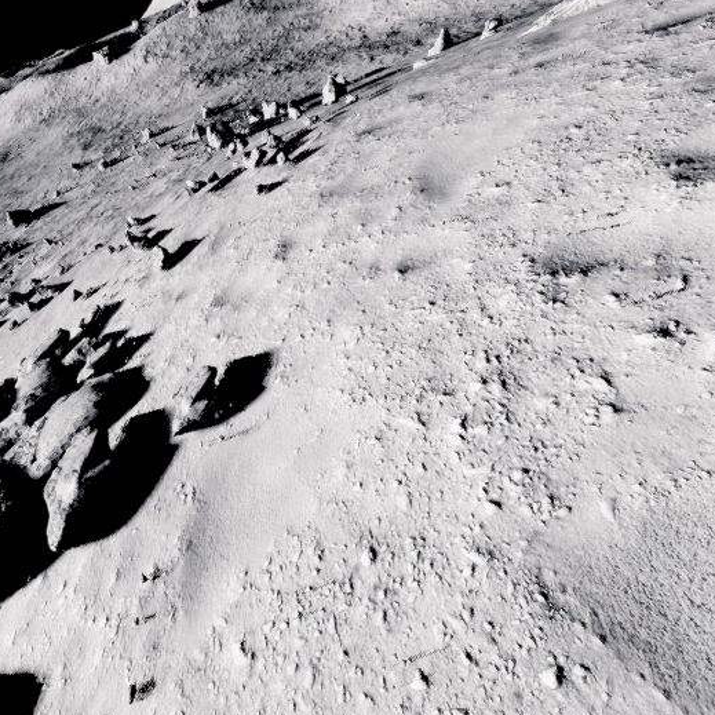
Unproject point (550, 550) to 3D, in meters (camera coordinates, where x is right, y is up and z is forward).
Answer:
(0.84, -0.85, 1.90)

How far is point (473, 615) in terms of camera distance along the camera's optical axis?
1.86 m

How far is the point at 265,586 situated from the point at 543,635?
1522 millimetres

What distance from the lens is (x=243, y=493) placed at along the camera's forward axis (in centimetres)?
311

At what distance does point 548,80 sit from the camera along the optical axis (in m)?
5.55

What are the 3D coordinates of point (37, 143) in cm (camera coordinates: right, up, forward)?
(-5298, 3506, 7362)

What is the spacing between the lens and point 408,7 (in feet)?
189

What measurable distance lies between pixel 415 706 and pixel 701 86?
4.86 metres

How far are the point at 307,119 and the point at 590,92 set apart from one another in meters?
6.91

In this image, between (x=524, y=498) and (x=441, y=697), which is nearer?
(x=441, y=697)

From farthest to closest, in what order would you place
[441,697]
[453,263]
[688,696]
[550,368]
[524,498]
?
[453,263] → [550,368] → [524,498] → [441,697] → [688,696]

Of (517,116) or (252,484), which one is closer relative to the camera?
(252,484)

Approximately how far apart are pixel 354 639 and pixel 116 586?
2.14 meters

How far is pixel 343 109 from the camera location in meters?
11.5

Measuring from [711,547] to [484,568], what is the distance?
0.85 metres

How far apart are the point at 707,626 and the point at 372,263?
142 inches

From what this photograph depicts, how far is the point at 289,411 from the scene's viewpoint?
350 cm

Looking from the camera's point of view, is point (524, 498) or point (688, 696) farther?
point (524, 498)

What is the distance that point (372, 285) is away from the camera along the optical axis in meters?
4.15

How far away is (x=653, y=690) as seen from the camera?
1451 mm

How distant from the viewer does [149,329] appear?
657cm

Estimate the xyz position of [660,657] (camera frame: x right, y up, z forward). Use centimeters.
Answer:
(105, -105, 150)

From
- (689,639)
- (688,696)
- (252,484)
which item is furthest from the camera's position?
(252,484)
